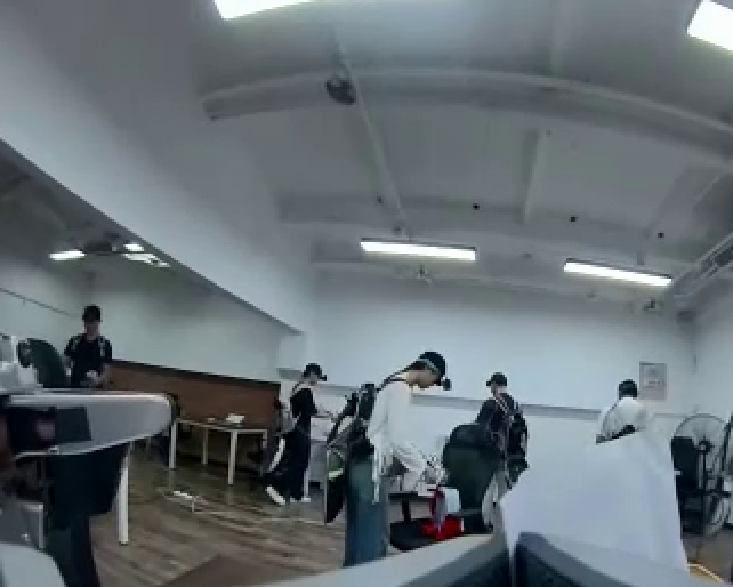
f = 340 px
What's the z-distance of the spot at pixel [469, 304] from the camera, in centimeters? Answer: I'd estimate 469.7 cm.
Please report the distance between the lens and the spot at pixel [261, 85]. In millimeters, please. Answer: About 2858 mm.
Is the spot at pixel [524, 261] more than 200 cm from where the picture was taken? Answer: yes
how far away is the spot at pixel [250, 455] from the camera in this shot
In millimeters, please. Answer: I'd estimate 4788 mm.
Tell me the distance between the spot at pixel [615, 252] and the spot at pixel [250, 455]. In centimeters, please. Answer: Looks like 538.2 cm.
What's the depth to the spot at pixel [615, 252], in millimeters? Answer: It's 3110 mm away.
